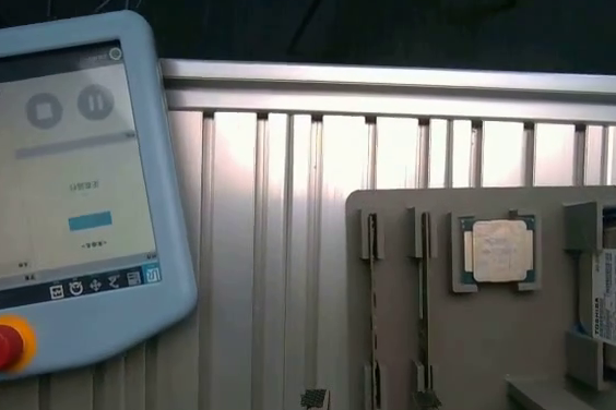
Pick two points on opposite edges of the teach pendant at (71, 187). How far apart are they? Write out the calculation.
Actual size ≈ 22.6 cm
Edges: (47, 23), (98, 361)
Size in the image = √((98 − 47)² + (361 − 23)²) = 342 px
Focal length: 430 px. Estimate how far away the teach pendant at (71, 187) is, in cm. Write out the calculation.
Depth = focal length × actual size ÷ size in the image = 430 × 22.6 ÷ 342 = 28.4 cm
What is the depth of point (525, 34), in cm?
111.7
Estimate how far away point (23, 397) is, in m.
0.31
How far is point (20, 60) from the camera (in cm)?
28.2
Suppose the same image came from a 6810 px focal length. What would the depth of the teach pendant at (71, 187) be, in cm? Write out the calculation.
Depth = focal length × actual size ÷ size in the image = 6810 × 22.6 ÷ 342 = 450.0 cm
